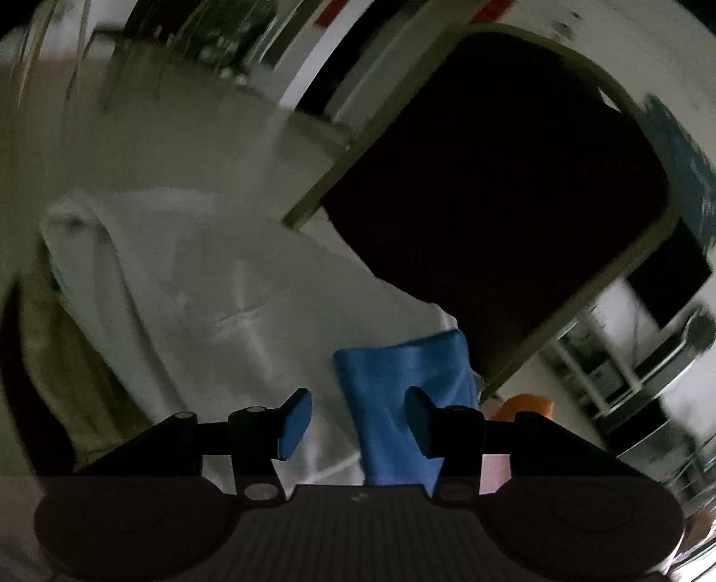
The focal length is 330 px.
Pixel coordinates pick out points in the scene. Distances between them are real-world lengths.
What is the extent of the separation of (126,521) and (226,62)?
391.6 centimetres

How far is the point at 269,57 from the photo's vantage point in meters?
2.491

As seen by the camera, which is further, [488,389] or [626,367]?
[626,367]

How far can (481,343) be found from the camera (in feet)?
1.257

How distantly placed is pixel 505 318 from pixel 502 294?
0.097ft

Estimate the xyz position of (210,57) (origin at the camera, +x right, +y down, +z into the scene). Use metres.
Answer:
(-1.626, -2.785, 2.484)

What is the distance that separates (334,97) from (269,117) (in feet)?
3.599

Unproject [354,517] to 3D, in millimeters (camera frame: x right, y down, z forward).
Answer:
(-1, 36, 53)

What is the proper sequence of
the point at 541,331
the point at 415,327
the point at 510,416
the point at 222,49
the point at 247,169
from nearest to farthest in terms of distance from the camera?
the point at 415,327, the point at 541,331, the point at 510,416, the point at 247,169, the point at 222,49

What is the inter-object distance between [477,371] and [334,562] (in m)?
0.377

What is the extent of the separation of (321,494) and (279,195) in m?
1.683

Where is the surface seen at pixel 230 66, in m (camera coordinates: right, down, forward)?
(-1.383, -2.630, 2.562)

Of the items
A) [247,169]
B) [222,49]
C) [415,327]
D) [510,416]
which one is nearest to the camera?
[415,327]

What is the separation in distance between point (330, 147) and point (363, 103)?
92.8cm

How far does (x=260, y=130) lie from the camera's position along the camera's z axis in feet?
6.818

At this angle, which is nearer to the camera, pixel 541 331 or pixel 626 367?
pixel 541 331

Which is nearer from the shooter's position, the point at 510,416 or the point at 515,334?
the point at 515,334

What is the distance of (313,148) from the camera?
90.79 inches

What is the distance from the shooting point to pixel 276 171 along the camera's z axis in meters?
1.728

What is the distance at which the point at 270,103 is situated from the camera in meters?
2.676

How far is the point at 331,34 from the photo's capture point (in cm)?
223.1

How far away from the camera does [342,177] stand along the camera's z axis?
41.6 cm

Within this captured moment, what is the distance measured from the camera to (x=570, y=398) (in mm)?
1995
